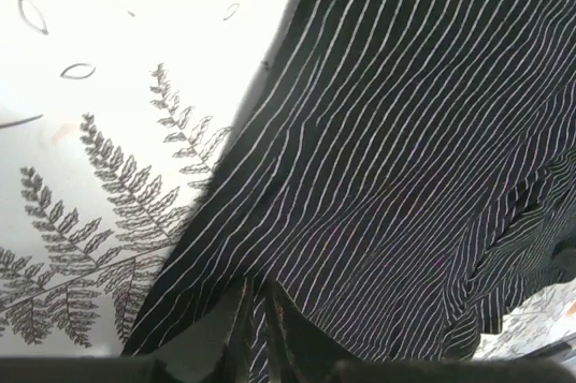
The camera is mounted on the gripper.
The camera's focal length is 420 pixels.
In the photo, the fabric @ (x=423, y=147) is found to the right of the gripper.
